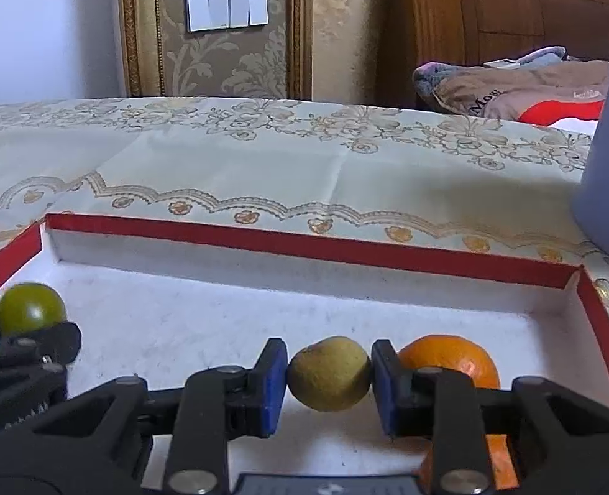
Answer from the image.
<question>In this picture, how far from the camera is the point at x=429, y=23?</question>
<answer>1022 millimeters.</answer>
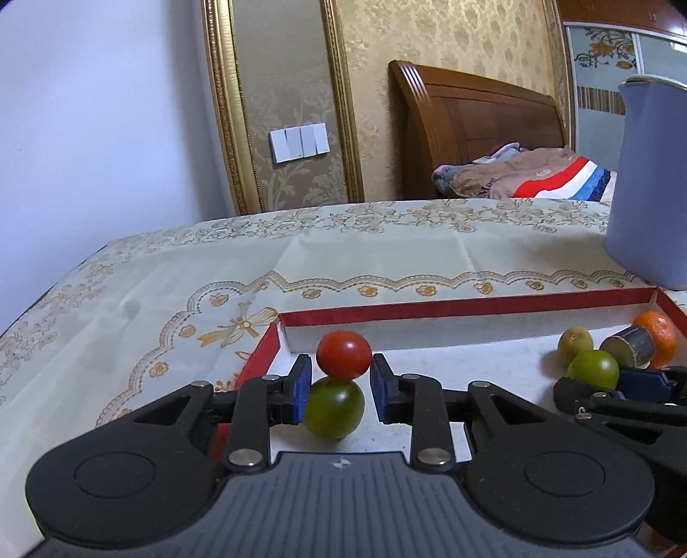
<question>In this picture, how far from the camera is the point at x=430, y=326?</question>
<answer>209 millimeters.</answer>
